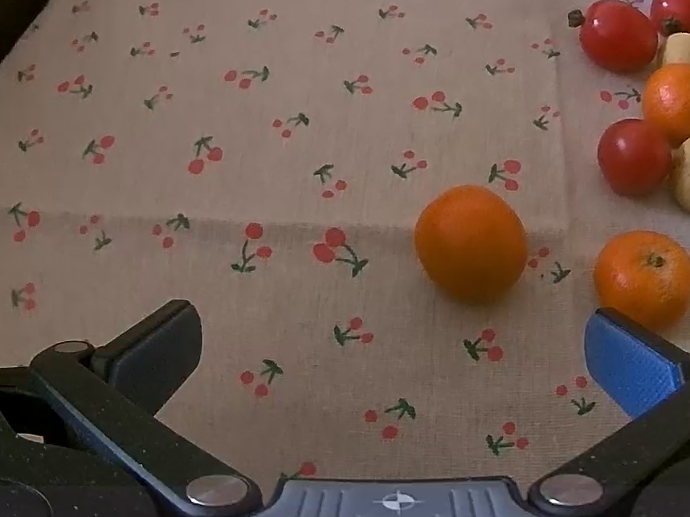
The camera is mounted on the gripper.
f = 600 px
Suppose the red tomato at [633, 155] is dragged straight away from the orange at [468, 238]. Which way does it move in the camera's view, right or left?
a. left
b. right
b.
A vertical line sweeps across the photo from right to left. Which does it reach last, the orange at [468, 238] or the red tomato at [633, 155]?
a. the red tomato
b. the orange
b.
